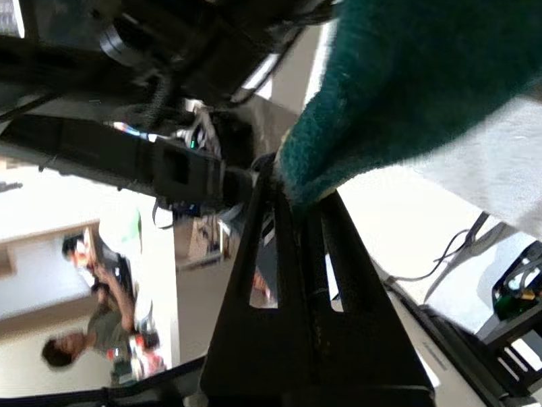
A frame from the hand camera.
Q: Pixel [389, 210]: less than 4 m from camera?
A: yes
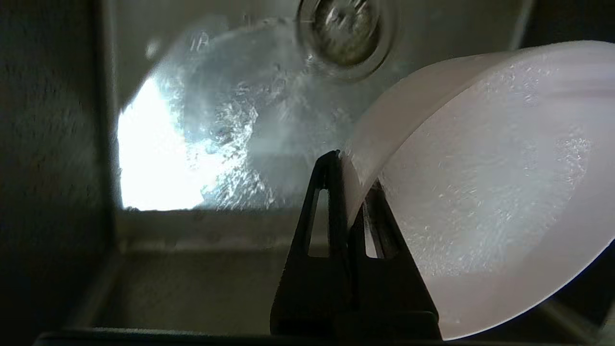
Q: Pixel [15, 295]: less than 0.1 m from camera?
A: no
